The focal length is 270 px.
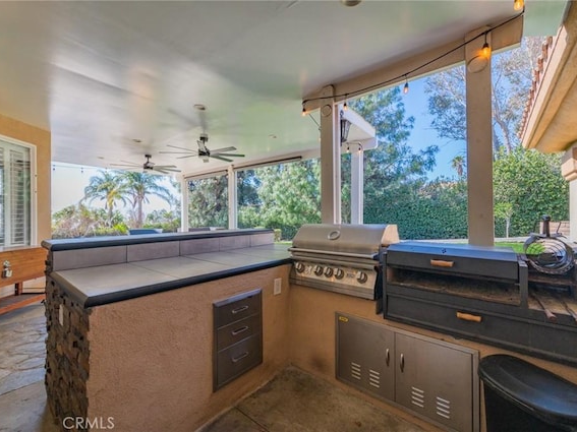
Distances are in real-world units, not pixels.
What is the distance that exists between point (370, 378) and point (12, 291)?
5.58m

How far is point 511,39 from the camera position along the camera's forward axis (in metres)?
2.15

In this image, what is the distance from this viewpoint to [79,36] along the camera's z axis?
7.49 feet

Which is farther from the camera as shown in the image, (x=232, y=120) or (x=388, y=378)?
(x=232, y=120)

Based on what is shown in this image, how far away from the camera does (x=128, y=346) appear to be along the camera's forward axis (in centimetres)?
130

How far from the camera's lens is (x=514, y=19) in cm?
211

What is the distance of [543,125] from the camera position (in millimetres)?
3349

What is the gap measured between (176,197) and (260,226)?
648 centimetres

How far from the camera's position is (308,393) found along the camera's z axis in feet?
6.61

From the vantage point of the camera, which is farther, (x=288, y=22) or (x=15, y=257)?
(x=15, y=257)

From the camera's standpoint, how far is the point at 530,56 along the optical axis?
5305 mm

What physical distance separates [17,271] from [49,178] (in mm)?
2296

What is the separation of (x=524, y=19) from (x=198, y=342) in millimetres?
3304

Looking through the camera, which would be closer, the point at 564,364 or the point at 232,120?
the point at 564,364

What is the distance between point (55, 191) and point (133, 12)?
1400 centimetres

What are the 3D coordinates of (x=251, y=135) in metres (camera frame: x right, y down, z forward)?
(-0.75, -1.62, 5.39)

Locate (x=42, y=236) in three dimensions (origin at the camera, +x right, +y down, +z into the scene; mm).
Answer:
(-4467, 369, 4772)

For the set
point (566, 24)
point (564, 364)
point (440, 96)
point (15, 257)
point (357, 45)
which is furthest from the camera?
point (440, 96)

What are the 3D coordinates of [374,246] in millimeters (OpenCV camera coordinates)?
(611, 217, 1917)

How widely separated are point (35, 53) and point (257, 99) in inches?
90.3

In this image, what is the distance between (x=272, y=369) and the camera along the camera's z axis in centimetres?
218

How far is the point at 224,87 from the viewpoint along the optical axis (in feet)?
10.8

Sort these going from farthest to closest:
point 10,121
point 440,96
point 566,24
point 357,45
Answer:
point 440,96, point 10,121, point 357,45, point 566,24
